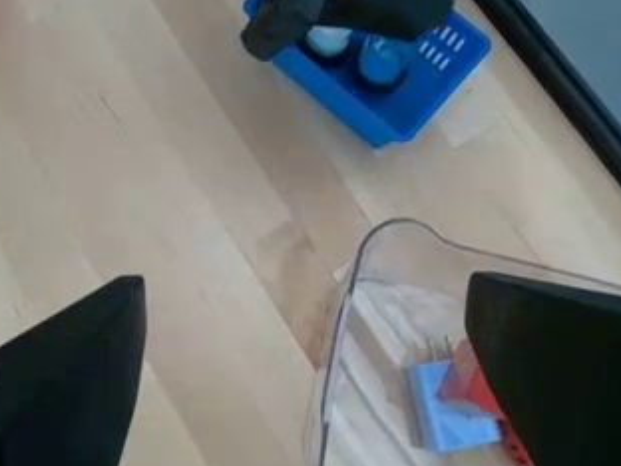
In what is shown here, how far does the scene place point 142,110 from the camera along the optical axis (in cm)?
47.4

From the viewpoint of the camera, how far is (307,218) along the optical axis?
479mm

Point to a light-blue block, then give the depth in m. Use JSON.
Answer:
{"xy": [434, 407], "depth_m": 0.432}

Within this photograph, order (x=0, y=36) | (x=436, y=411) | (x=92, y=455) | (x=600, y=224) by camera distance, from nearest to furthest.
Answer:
(x=92, y=455) < (x=436, y=411) < (x=0, y=36) < (x=600, y=224)

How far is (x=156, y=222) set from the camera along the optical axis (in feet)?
1.495

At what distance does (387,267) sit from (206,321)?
0.137 m

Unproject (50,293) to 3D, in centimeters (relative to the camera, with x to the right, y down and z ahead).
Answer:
(-17.7, 4.1, 42.9)

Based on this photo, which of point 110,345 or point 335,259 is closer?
point 110,345

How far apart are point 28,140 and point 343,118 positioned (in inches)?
9.19

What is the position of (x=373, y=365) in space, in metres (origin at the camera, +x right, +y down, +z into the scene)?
(0.042, 0.091, 0.461)

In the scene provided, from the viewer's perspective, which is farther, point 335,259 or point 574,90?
point 574,90

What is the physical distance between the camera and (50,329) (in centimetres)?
8.2

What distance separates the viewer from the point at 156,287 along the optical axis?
444 mm

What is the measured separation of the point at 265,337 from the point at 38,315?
154 millimetres

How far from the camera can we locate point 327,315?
463 mm

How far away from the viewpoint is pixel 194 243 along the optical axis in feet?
1.499

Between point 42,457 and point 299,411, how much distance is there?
0.389m

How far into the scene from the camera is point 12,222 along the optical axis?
0.435 meters
